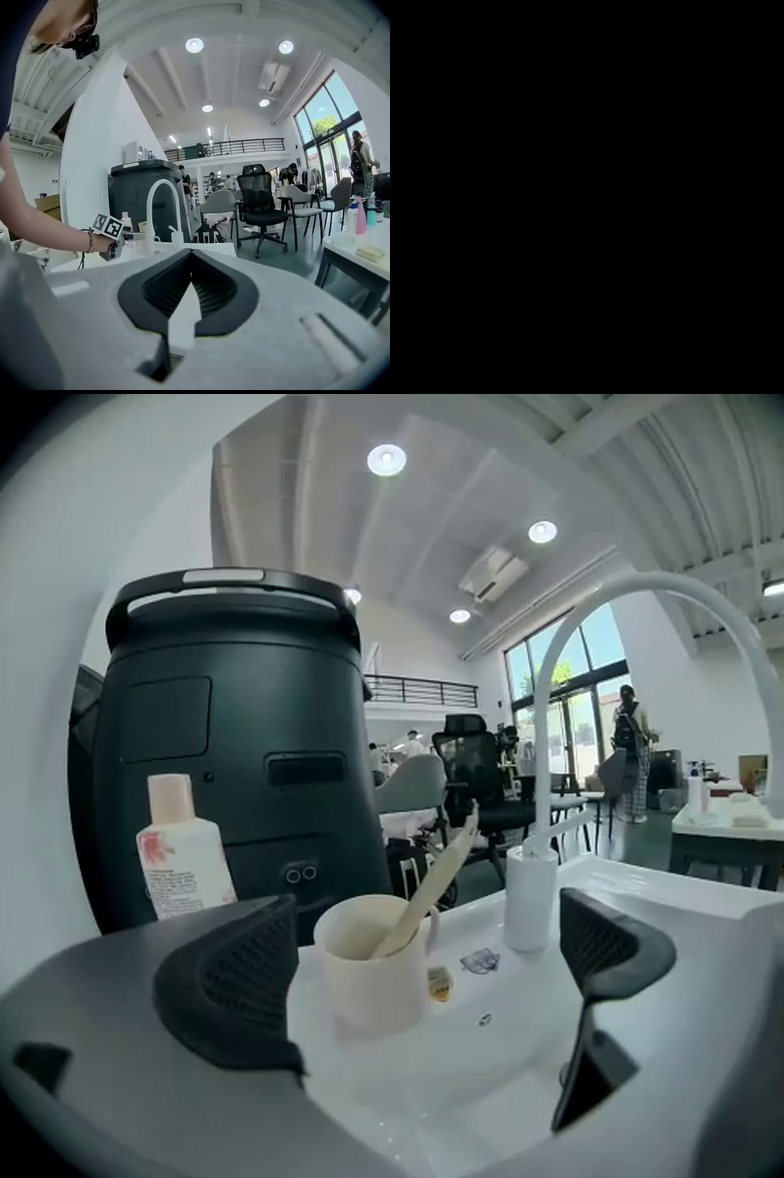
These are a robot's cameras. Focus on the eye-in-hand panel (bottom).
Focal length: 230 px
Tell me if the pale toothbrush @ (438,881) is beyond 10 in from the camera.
No

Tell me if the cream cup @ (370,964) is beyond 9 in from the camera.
No

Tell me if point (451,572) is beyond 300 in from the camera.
No

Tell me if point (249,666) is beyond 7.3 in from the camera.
Yes

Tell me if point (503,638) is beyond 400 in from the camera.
No

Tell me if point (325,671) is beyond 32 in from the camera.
No

